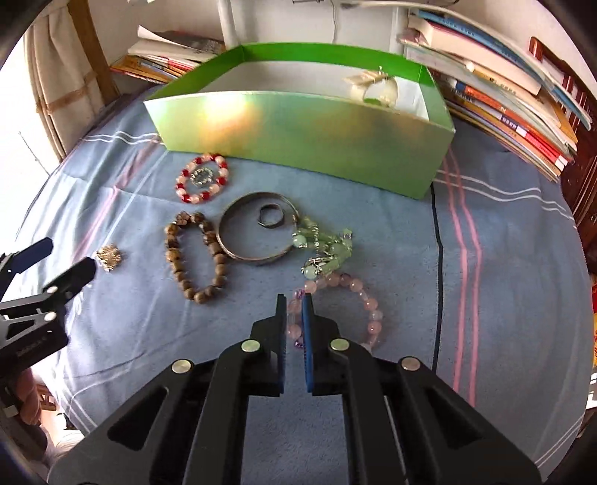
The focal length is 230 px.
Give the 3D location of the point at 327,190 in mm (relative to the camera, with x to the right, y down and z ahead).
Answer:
(25, -42, 180)

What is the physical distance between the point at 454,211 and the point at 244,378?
0.196 meters

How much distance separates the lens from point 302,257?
0.152 m

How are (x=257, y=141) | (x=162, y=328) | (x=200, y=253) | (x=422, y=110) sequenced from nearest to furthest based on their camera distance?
(x=162, y=328), (x=200, y=253), (x=257, y=141), (x=422, y=110)

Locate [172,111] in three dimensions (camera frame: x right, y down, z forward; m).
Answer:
(-0.115, -0.123, 0.168)

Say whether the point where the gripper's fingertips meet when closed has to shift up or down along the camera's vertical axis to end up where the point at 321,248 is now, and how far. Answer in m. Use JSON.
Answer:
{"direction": "up", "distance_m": 0.032}

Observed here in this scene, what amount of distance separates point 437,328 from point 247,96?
20.4 cm

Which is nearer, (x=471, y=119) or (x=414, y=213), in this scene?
(x=414, y=213)

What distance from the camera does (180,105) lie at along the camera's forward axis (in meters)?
0.159

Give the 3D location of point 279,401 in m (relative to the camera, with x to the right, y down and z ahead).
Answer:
(-0.009, 0.089, 0.107)

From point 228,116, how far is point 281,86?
7.10 inches

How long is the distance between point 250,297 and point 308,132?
121 mm

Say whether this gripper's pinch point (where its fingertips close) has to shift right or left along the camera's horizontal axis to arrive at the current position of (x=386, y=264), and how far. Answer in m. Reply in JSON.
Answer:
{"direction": "right", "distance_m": 0.060}

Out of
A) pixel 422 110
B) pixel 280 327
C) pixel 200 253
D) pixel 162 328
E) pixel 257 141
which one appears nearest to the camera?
pixel 280 327

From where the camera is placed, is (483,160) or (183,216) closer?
(183,216)

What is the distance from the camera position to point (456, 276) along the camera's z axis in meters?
0.133

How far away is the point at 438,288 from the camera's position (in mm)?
132

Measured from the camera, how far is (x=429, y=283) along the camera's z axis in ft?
0.442

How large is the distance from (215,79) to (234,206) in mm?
221

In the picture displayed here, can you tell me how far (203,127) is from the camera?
0.179 meters

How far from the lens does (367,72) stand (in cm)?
18.6

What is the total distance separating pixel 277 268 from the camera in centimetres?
14.9

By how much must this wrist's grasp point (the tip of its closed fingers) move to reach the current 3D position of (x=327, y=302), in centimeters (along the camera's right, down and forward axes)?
(1.8, 0.0, 0.6)

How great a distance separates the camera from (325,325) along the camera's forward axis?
90 millimetres

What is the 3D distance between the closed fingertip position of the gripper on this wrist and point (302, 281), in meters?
0.019

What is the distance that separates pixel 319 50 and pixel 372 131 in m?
0.218
